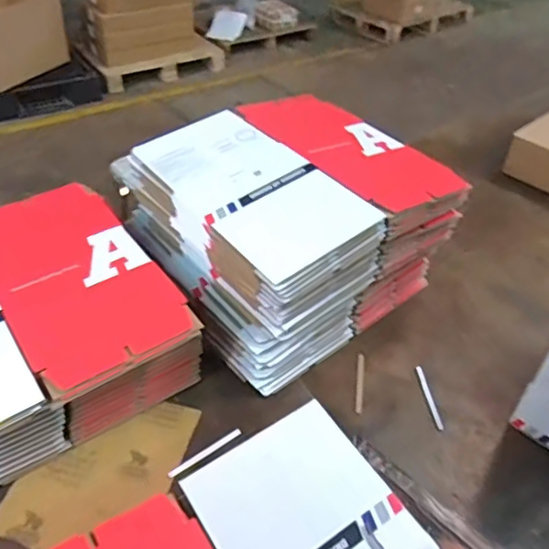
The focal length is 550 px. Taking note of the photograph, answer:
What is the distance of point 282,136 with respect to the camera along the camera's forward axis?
33.33 inches

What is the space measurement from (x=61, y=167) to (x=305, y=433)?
2.37 meters

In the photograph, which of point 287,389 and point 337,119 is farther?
point 337,119

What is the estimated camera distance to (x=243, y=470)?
21.78 inches

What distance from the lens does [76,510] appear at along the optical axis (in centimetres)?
58.2

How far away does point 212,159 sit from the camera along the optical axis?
0.72 metres

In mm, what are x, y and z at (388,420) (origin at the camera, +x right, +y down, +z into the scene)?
(140, 179, 682)

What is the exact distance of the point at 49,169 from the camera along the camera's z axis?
8.468 ft

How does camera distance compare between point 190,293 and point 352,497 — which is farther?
point 190,293

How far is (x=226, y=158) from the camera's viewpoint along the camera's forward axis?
724 mm

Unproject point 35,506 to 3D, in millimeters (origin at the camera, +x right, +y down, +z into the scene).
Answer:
(-254, 246, 584)

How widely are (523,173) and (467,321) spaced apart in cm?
41.7

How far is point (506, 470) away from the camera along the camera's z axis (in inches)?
25.02

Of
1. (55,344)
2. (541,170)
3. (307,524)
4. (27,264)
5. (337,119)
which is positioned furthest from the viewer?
(541,170)

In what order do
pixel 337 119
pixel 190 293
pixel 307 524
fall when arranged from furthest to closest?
pixel 337 119 > pixel 190 293 > pixel 307 524

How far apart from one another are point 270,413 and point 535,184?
71.0 cm

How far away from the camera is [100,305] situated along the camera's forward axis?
0.61m

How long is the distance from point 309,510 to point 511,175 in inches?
32.12

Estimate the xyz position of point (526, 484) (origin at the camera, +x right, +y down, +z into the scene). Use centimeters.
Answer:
(28.2, 23.5, 62.2)

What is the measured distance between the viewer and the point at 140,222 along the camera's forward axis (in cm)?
82.1

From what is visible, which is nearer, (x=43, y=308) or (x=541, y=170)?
(x=43, y=308)

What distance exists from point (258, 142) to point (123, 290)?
28.2 cm

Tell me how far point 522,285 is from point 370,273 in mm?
331
